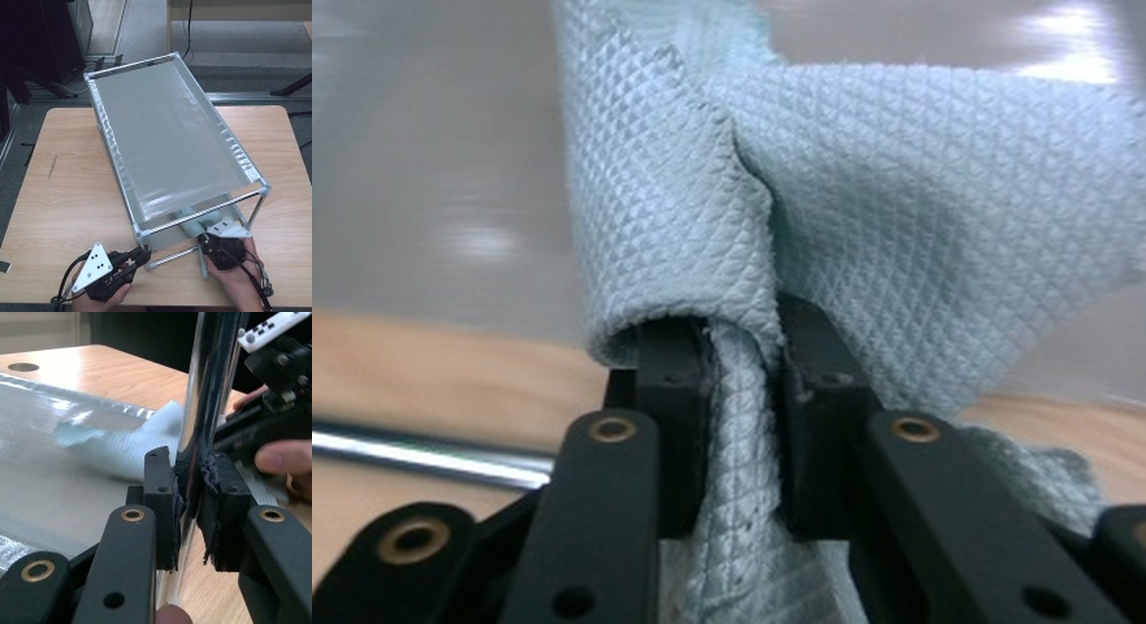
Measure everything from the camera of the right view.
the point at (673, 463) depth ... 0.075 m
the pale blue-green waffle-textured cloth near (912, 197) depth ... 0.087 m
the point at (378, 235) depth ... 0.132 m
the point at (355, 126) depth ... 0.152 m
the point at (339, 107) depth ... 0.156 m
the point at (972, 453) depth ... 0.068 m
